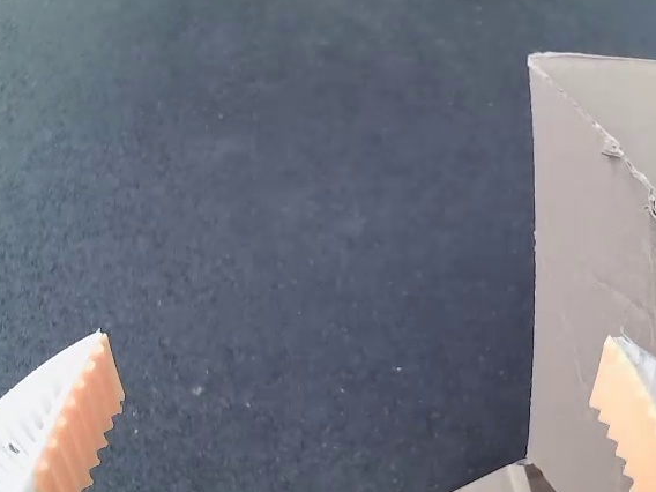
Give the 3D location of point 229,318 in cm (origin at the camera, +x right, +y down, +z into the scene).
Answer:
(-4.7, 3.4, 30.0)

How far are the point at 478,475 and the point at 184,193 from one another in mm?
207

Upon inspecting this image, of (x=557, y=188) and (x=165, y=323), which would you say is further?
(x=165, y=323)

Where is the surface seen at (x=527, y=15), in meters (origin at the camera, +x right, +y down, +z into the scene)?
(0.153, -0.180, 0.446)

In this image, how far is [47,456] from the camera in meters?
0.090

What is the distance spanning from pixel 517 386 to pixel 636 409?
20.1 cm

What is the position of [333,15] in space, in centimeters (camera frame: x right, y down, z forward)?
(0.2, -15.9, 41.7)

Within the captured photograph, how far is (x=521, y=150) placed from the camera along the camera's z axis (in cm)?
37.2

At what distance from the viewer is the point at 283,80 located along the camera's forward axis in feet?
1.247

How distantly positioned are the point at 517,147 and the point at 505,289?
10.0 cm

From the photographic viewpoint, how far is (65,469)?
97 millimetres

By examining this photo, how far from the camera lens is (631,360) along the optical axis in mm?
110

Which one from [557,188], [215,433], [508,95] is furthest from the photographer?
[508,95]

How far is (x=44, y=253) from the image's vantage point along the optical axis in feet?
1.002

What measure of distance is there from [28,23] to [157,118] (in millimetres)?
159

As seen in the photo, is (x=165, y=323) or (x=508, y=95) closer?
(x=165, y=323)

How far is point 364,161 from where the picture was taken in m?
0.355

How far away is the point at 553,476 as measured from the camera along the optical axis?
0.603 ft

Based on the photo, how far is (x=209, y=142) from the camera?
13.80 inches

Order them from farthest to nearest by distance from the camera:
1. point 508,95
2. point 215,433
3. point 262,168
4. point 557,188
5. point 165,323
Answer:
point 508,95
point 262,168
point 165,323
point 215,433
point 557,188

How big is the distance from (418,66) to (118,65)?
196 millimetres

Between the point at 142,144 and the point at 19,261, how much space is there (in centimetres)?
9.9

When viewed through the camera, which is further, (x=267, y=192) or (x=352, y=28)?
(x=352, y=28)
